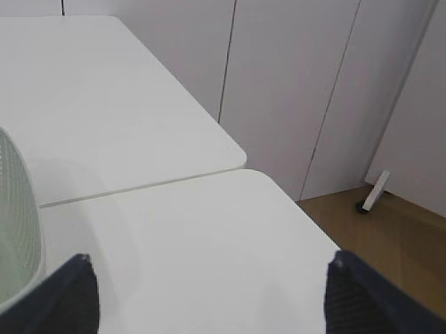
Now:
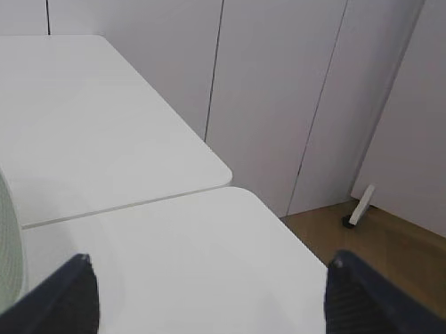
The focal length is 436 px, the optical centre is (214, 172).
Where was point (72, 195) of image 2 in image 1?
[87, 175]
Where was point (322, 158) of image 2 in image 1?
[337, 143]
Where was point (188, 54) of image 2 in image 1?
[202, 36]
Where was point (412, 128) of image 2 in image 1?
[430, 113]
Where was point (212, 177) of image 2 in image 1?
[226, 159]
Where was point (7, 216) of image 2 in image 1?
[24, 195]
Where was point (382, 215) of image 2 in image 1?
[396, 200]
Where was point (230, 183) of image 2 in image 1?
[244, 166]
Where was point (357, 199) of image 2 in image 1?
[371, 184]
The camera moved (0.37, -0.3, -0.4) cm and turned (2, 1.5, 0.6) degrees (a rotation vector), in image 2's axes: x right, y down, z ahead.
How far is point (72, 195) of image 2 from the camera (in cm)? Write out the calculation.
Match in image 1: (87, 175)
Lens distortion: small
Without the rotation = (87, 175) rotated by (-2, -1.5, -0.6) degrees = (75, 192)
Parallax in x = 75 − 72 = 3 px, too small to triangulate
Depth by eye ≈ 47.3 cm
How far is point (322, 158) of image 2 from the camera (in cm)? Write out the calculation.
Match in image 1: (337, 143)
Lens distortion: small
Without the rotation = (337, 143) rotated by (-2, -1.5, -0.6) degrees = (324, 157)
Parallax in x = 324 − 322 = 2 px, too small to triangulate
Depth by eye ≈ 157.9 cm
